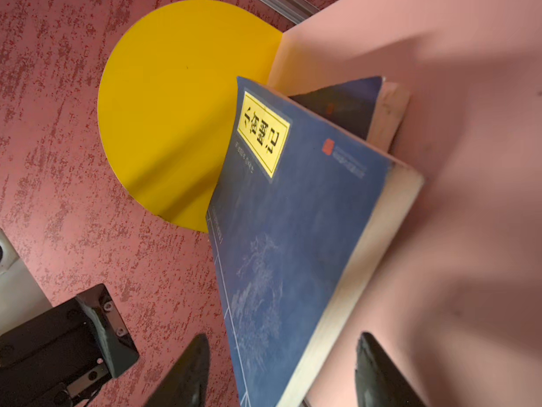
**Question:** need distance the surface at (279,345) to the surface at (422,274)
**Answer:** about 6cm

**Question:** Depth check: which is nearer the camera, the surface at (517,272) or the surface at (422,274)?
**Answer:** the surface at (517,272)

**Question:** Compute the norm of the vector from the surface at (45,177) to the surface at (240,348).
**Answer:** about 51cm

